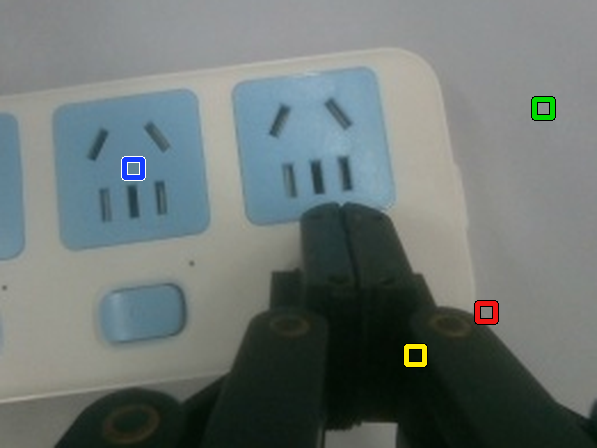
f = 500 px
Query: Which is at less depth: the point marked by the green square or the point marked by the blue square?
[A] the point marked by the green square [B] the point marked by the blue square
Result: B
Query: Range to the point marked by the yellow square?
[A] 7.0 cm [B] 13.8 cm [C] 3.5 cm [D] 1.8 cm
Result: A
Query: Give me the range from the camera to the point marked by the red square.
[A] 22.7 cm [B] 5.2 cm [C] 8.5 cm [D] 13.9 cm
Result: D
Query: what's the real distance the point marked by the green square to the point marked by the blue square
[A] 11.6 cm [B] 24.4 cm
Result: A
